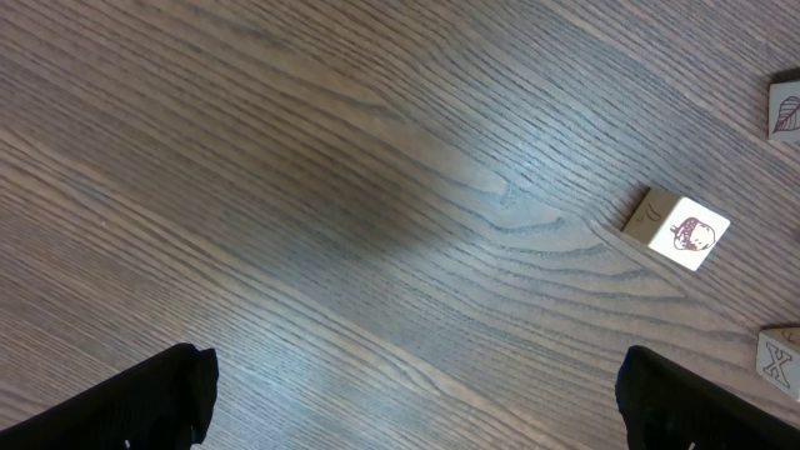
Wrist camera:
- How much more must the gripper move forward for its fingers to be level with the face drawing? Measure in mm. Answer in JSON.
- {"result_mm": 112}
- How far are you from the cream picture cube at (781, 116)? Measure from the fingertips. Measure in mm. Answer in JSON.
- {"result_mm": 250}
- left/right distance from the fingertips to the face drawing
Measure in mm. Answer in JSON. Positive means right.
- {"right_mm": 151}
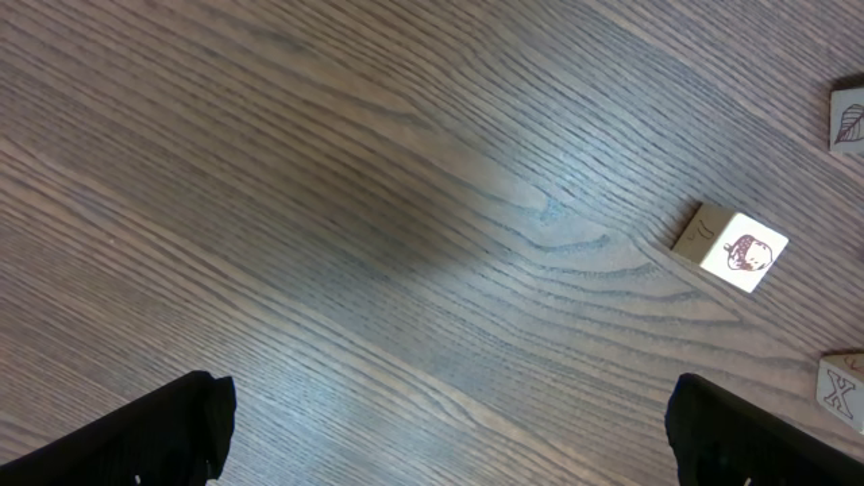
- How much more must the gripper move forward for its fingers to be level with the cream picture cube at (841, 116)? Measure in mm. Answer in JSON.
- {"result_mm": 148}
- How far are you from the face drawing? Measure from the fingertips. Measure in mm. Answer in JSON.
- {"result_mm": 190}
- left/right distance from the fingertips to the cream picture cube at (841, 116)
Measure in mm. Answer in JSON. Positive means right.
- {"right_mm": 200}
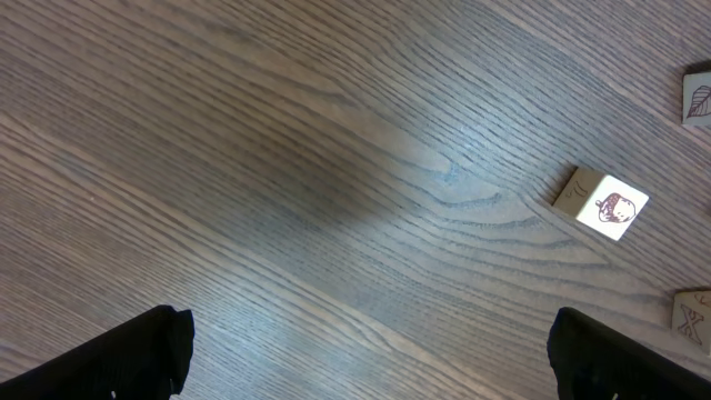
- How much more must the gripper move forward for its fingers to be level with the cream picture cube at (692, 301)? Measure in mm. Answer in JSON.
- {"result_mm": 115}
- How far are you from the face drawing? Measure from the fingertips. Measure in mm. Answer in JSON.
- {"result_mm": 190}
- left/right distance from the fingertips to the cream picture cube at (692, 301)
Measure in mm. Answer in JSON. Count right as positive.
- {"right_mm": 226}
